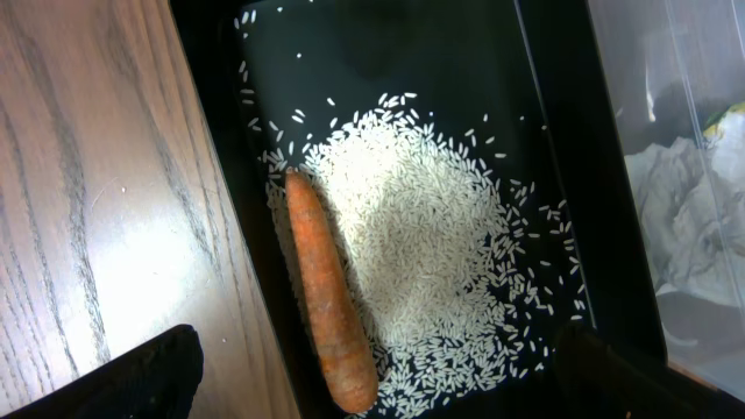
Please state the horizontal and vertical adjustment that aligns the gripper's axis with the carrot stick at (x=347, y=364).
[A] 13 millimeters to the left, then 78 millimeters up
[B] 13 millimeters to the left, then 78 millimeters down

B

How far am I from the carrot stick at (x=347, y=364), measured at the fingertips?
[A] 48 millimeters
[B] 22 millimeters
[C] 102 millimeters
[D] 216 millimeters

C

